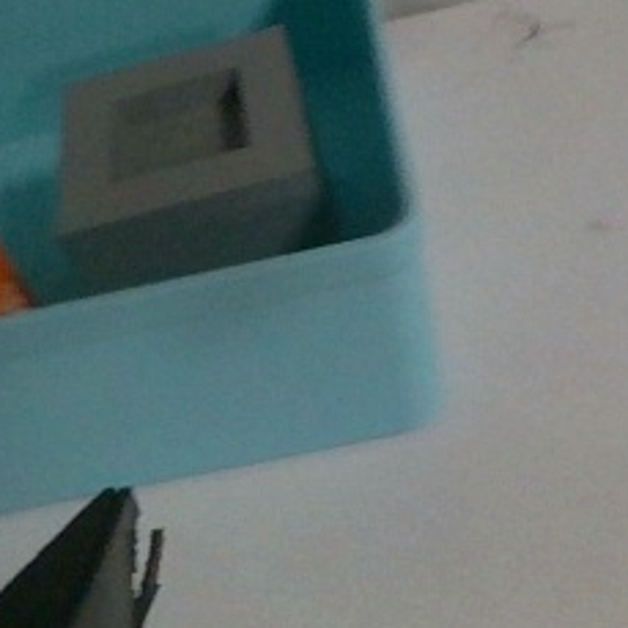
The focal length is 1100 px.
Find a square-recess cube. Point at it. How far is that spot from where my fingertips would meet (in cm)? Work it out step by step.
Where the fingertips would meet: at (444, 503), depth ≈ 10.0 cm
Square-recess cube: at (187, 174), depth ≈ 37.4 cm
Ahead = object depth - fingertip depth = 37.4 - 10.0 = 27.4 cm
Right of the fingertips ≈ -6.6 cm
Down from the fingertips ≈ -5.1 cm
Total distance = sqrt(ahead^2 + right^2 + down^2) = sqrt(27.4^2 + (-6.6)^2 + (-5.1)^2) = 28.6 cm
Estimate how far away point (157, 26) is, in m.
0.511
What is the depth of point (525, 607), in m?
0.335
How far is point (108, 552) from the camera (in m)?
0.090
